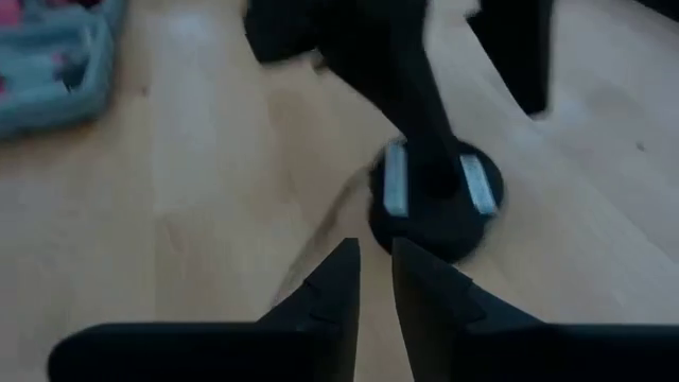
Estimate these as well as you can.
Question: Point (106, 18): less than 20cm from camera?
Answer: No.

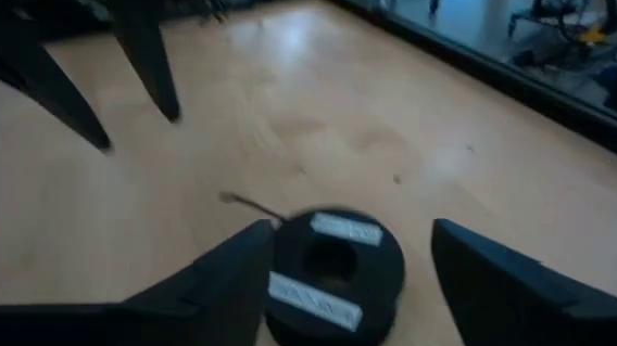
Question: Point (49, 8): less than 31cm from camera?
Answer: No.

